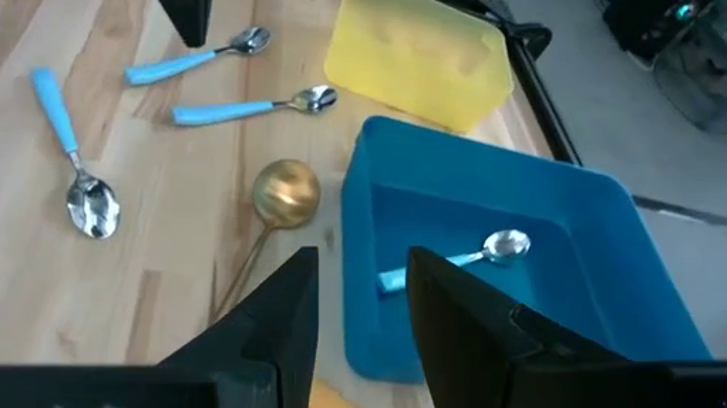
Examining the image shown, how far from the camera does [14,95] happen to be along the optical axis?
0.32 meters

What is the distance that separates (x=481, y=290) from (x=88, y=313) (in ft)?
0.83

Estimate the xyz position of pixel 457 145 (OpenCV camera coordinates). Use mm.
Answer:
(75, -48, 380)

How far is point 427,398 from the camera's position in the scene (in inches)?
12.27

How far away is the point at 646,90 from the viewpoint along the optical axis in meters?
2.94

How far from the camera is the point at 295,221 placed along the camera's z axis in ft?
1.11

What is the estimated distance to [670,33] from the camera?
310.5 centimetres

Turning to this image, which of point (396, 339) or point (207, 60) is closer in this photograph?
point (396, 339)

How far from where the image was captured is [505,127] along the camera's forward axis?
0.54 metres

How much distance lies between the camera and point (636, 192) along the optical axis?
2.20 meters

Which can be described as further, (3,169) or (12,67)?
(12,67)

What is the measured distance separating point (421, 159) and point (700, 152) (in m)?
2.93

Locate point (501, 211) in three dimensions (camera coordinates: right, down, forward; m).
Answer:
(0.129, 0.006, 0.447)

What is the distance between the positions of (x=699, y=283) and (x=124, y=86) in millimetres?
2265

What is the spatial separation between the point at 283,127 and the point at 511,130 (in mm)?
275

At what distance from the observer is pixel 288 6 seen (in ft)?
1.70

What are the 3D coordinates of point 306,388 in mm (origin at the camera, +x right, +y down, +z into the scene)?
(-10, 33, 84)

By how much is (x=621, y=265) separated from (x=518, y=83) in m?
0.29

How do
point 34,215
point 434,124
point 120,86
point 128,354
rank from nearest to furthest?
1. point 128,354
2. point 34,215
3. point 120,86
4. point 434,124

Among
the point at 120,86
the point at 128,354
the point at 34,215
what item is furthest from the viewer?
the point at 120,86

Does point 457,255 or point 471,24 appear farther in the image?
point 471,24

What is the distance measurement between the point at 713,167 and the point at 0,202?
3187 millimetres

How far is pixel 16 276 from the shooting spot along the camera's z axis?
253mm
